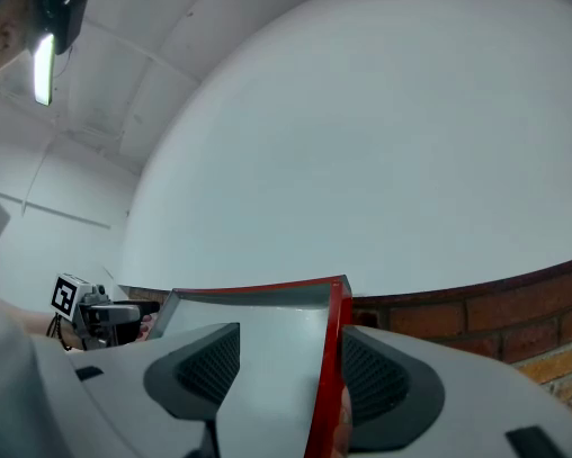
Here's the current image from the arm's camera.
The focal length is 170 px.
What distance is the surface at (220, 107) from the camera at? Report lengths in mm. 553 millimetres
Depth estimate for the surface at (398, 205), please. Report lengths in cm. 14.2 centimetres
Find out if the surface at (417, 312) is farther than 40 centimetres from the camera no
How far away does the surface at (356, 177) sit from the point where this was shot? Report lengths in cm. 17.5 centimetres
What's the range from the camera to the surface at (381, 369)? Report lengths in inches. 2.3 inches
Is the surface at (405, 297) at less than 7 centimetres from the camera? no
